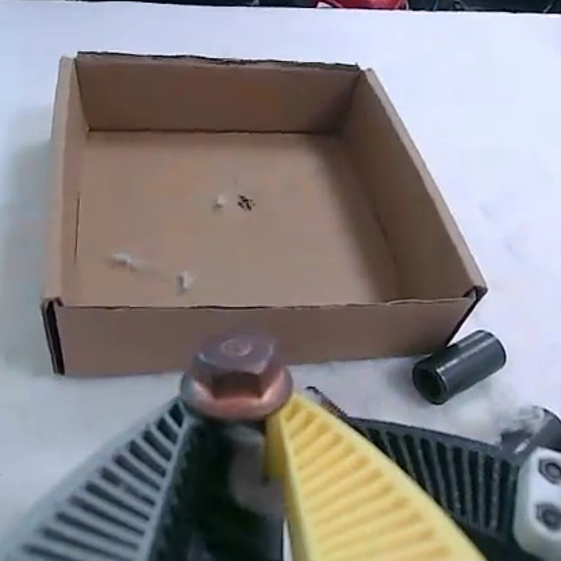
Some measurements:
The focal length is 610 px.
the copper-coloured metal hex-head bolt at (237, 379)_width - 2.0 cm
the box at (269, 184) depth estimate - 28.7 cm
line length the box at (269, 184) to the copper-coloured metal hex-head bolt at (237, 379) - 19.0 cm
